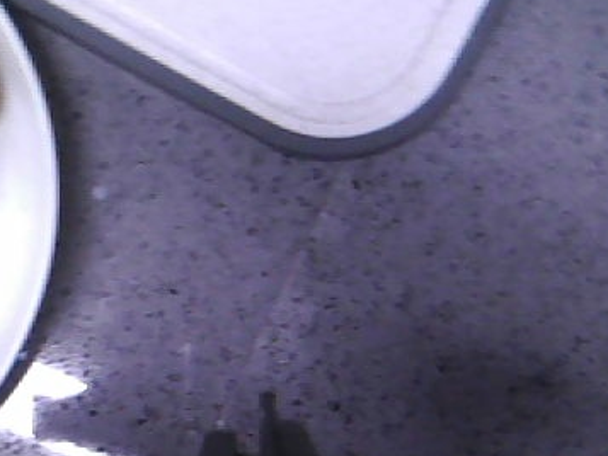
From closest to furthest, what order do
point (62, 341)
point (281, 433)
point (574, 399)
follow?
point (281, 433)
point (62, 341)
point (574, 399)

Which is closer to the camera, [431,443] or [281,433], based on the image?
[281,433]

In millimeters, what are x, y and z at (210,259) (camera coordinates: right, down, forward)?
(-28, 9, 245)

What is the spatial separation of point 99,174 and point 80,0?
5.0 cm

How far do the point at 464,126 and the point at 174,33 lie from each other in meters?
0.091

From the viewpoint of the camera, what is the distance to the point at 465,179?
259 millimetres

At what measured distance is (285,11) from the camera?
9.80 inches

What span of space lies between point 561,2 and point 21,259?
0.589ft

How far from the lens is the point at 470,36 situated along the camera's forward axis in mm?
256

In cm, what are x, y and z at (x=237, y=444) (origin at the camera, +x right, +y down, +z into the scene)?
(-0.8, 2.8, 10.5)

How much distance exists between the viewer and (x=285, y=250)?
9.81 inches

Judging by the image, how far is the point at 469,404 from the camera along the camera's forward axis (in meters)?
0.253

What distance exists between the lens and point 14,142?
9.08 inches

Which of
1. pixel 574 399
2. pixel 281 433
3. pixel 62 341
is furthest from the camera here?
pixel 574 399

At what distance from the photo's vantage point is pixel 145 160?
0.245 metres

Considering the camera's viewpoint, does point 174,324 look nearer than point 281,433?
No

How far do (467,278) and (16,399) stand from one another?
0.137m

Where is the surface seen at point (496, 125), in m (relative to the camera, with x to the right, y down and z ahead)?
(0.058, -0.031, 0.263)

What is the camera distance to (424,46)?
254 mm

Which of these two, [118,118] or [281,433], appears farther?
[118,118]

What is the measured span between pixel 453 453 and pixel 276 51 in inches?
5.10

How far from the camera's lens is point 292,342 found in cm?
24.7

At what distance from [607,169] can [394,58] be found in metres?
0.075
